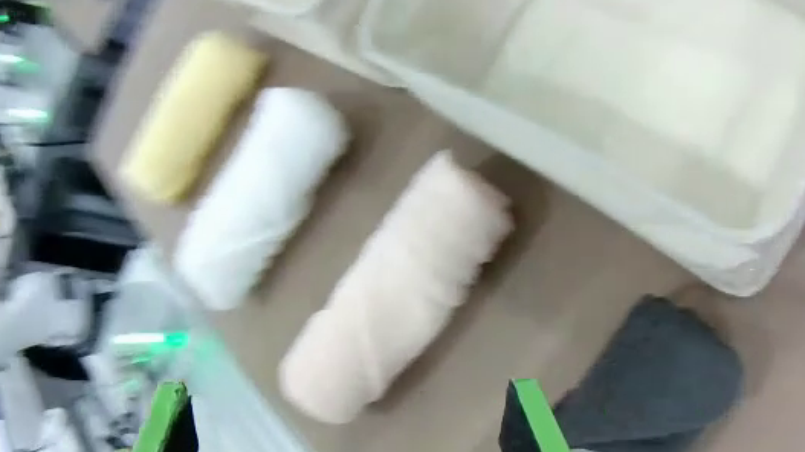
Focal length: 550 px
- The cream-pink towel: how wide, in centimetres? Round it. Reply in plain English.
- My estimate is 8 cm.
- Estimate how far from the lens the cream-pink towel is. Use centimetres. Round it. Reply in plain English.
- The cream-pink towel sits about 37 cm away.
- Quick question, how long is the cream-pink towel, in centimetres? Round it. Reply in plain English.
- Around 21 cm long.
